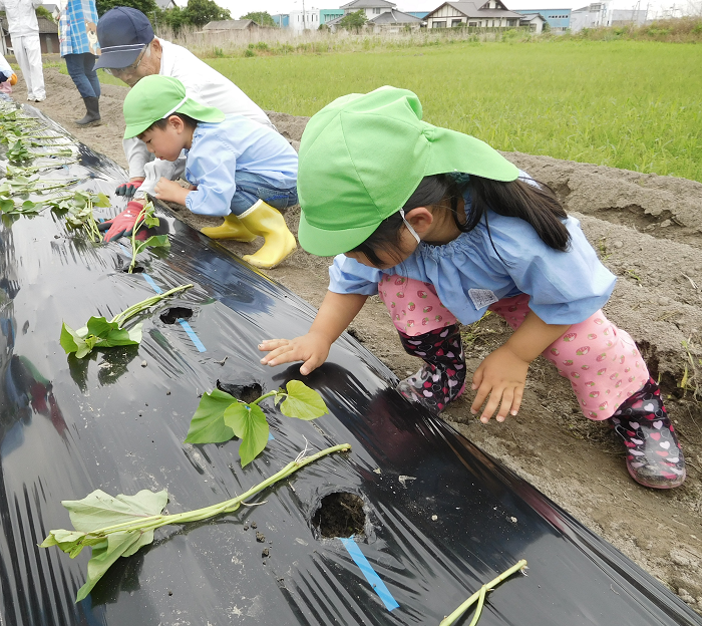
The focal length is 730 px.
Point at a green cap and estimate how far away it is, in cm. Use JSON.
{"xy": [376, 166], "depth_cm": 92.1}
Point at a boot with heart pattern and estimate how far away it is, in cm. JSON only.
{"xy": [650, 439], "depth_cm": 117.0}
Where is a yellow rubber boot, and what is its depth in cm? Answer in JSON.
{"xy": [270, 233], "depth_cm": 182.1}
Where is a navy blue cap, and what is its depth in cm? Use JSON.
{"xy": [122, 36], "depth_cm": 186.6}
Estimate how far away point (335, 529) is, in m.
0.975
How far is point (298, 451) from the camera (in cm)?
98.6
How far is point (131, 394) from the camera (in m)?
1.046
